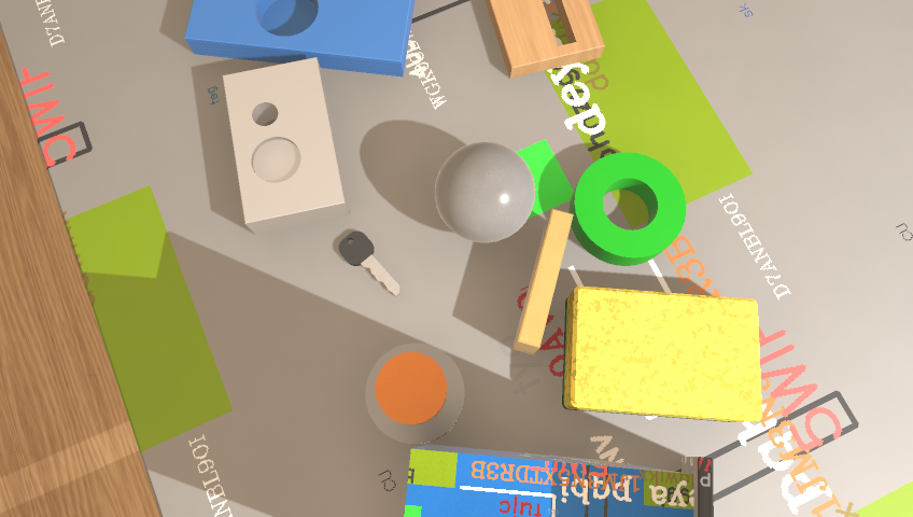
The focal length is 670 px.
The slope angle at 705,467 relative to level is 16 deg.
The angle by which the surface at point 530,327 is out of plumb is 90 deg.
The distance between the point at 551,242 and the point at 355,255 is 5 inches.
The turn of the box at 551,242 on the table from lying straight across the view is 74 deg.
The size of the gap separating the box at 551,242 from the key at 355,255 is 3 inches.
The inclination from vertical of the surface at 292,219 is 1 deg.
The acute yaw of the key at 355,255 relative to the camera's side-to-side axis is 48 deg.
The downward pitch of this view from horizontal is 75 deg.
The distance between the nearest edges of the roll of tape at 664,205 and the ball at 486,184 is 1 inch.
